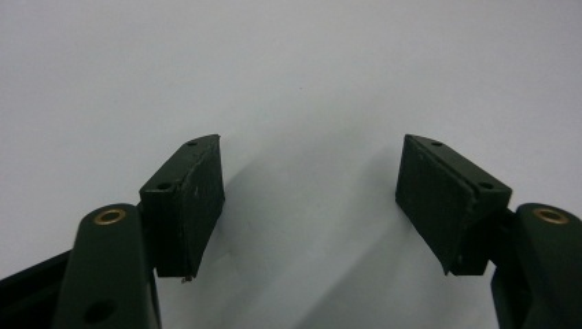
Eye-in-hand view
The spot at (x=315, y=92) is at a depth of 125 millimetres.
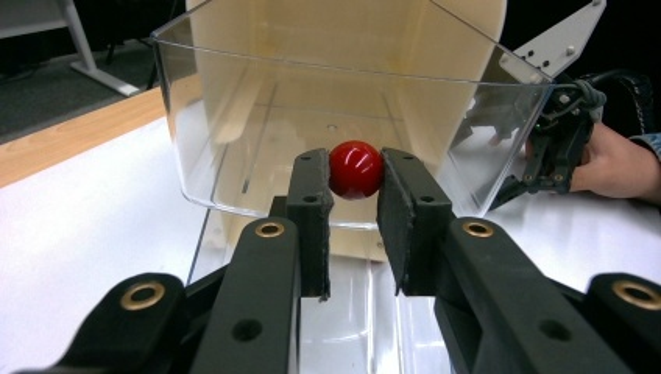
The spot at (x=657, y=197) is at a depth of 337 millimetres.
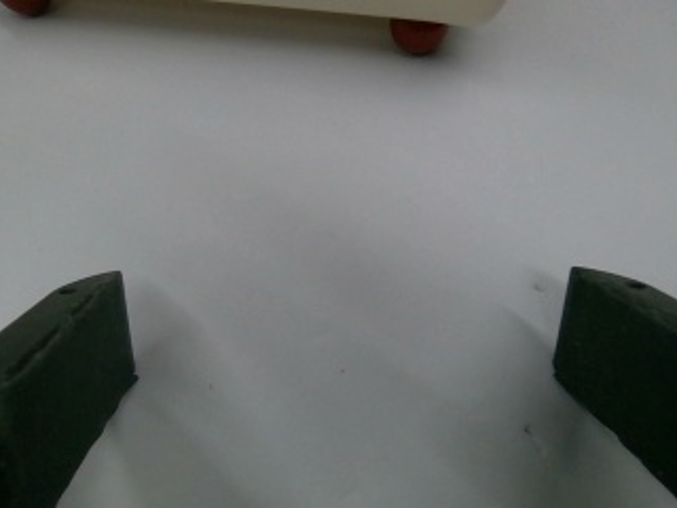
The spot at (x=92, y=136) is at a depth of 154 millimetres.
